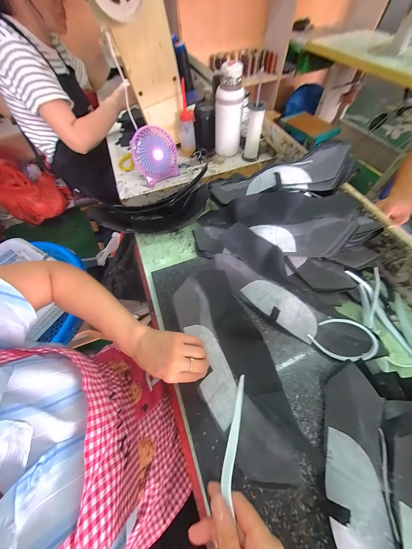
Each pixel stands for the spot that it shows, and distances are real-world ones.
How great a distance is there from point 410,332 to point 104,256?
942mm

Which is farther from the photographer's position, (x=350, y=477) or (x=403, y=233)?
(x=403, y=233)

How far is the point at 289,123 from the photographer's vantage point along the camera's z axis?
1334 millimetres

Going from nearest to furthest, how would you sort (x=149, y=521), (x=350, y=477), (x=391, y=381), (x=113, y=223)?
(x=350, y=477)
(x=391, y=381)
(x=149, y=521)
(x=113, y=223)

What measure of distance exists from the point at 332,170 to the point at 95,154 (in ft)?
2.62

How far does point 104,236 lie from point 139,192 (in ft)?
2.52

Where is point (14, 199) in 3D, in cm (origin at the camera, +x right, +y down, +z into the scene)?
(-146.9, -57.7, 138.5)

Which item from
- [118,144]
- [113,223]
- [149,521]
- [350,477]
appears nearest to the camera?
[350,477]

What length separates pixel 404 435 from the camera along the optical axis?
198mm

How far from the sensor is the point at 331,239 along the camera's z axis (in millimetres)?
343

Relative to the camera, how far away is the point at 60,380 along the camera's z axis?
204 millimetres

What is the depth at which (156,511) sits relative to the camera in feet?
0.99

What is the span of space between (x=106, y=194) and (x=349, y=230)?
39.78 inches

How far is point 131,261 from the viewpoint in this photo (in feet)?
1.81

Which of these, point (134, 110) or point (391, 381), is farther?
point (134, 110)

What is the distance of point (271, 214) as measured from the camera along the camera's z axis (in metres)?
0.39

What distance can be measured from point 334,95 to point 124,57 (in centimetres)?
195.7

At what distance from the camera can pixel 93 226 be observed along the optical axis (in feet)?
3.84

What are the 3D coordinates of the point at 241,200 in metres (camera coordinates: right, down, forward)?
(0.079, -0.166, 0.407)

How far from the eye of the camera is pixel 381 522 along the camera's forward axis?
18.8 cm

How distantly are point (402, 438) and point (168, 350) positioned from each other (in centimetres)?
28.6

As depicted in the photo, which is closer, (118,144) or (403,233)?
(403,233)

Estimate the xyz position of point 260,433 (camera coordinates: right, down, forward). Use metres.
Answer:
(0.075, 0.219, 0.250)
